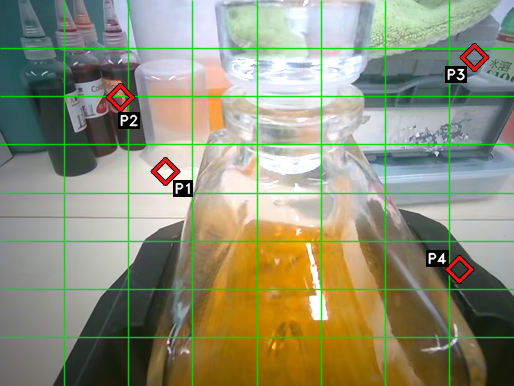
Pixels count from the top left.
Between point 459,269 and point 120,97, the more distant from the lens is point 120,97.
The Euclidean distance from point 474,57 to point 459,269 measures 0.238 m.
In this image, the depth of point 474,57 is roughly 0.232 m.
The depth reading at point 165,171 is 0.323 m.
